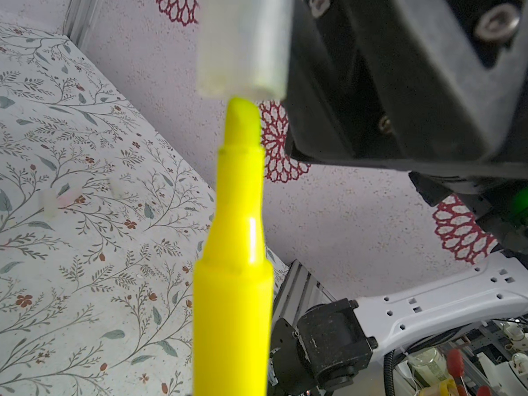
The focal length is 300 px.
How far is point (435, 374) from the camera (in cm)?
69.6
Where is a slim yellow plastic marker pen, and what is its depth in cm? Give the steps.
Location: (232, 271)
Endpoints: (193, 302), (271, 305)
Span in the image = √((271 - 193)² + (305 - 302)²) = 78 px
Physical span ≈ 1.5 cm
Distance from the camera = focal length · physical span / span in the image = 300 · 1.5 / 78 = 5.8 cm
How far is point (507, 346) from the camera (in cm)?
97.4
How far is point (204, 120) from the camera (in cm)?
68.5
